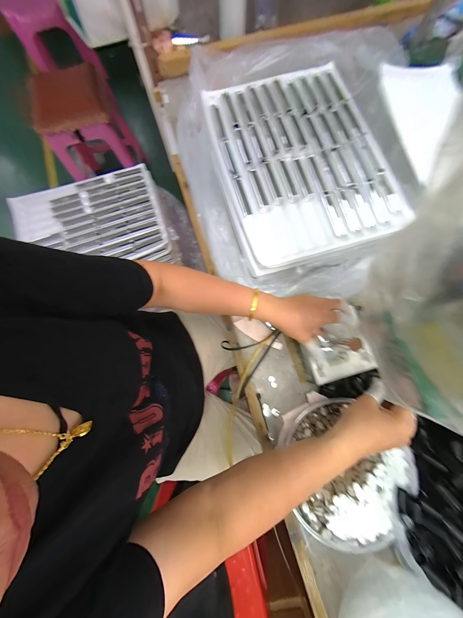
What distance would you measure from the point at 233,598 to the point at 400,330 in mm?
765

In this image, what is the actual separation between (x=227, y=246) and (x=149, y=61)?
552mm

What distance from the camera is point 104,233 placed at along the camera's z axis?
58.7 cm

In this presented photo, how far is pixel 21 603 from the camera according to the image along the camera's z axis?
126mm

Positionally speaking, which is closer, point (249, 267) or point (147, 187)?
point (249, 267)

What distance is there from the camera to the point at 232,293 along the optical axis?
1.063 ft

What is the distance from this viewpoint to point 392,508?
327 mm

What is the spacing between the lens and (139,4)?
1.538 feet

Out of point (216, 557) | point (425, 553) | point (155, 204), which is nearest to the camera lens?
point (216, 557)

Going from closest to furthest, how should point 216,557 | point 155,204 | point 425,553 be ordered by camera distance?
point 216,557, point 425,553, point 155,204

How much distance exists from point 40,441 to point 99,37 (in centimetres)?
81.1

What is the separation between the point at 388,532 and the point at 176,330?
527 mm

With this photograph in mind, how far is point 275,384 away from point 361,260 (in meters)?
0.291

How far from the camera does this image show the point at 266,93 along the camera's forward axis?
0.446 m

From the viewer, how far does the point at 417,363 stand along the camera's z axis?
162mm

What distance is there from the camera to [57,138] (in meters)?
0.826

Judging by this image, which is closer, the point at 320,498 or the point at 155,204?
the point at 320,498

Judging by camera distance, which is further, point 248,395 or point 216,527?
point 248,395

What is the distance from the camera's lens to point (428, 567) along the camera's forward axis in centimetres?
30.1

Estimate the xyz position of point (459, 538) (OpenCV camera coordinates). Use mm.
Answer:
(339, 341, 291)

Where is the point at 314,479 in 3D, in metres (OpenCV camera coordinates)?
(0.111, 0.226, 0.260)

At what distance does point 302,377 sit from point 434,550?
11.71 inches

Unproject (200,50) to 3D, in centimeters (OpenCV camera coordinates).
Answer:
(-7.6, -64.2, 48.8)
